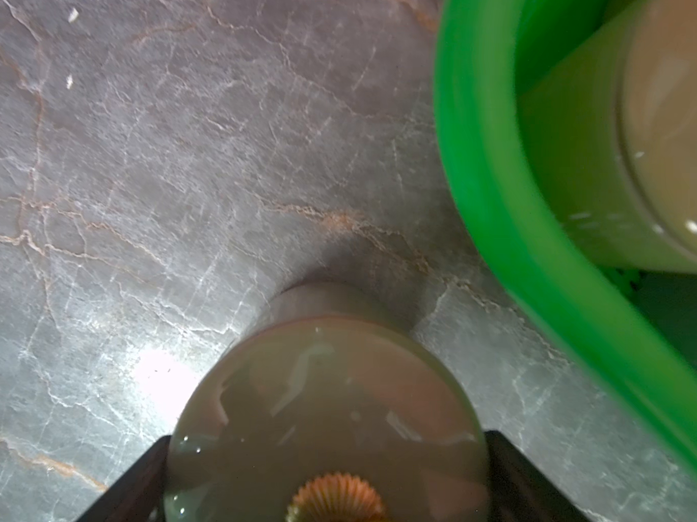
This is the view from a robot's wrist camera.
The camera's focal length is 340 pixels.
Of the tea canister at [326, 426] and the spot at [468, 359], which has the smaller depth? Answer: tea canister at [326, 426]
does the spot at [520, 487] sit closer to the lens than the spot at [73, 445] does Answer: yes
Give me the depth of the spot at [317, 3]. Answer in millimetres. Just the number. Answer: 163
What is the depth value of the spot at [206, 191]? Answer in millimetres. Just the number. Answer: 162
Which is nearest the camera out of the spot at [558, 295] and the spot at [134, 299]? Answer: spot at [558, 295]
